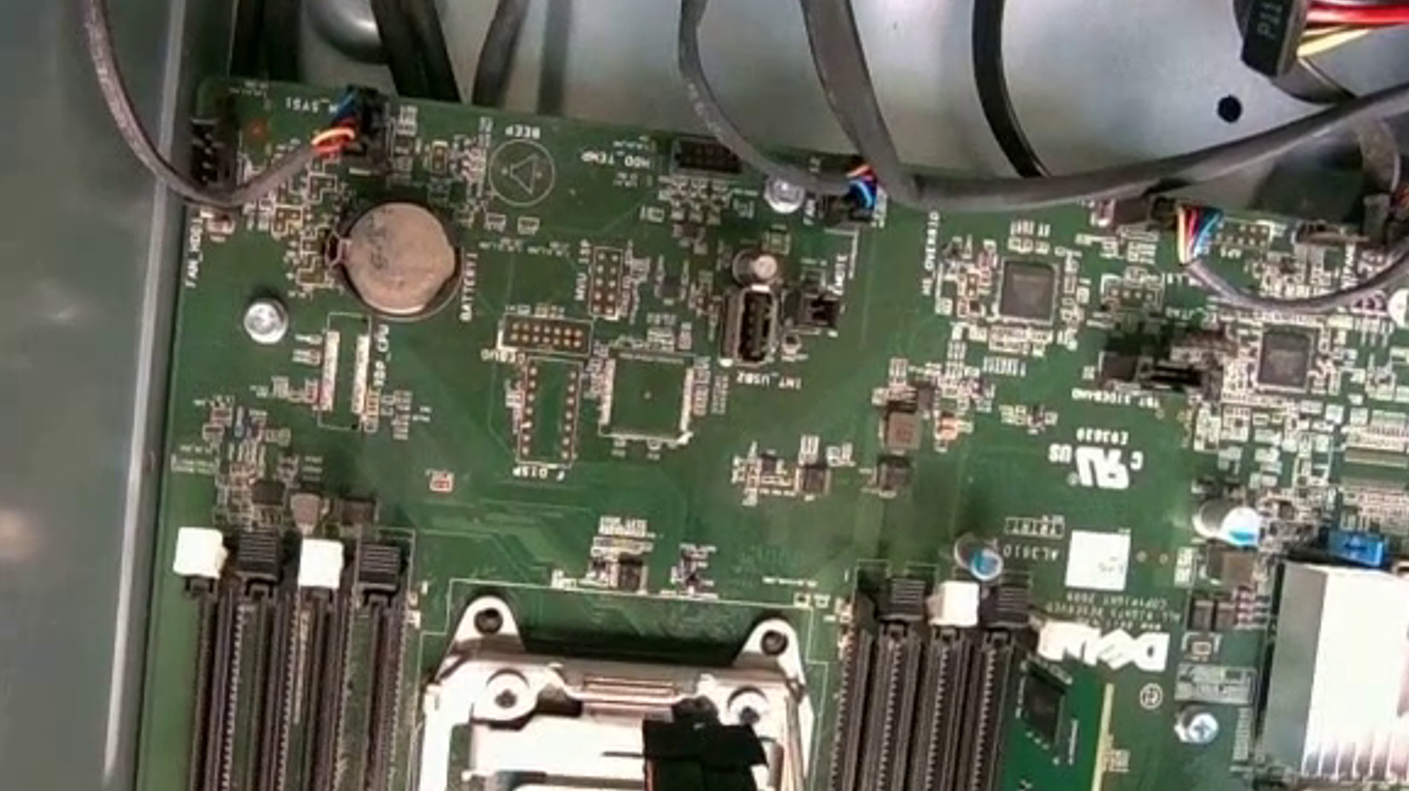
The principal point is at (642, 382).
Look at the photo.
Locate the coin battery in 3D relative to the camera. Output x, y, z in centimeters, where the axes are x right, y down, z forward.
(-4.4, -2.3, 17.5)
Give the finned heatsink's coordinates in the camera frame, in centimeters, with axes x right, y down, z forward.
(14.0, 5.6, 19.2)
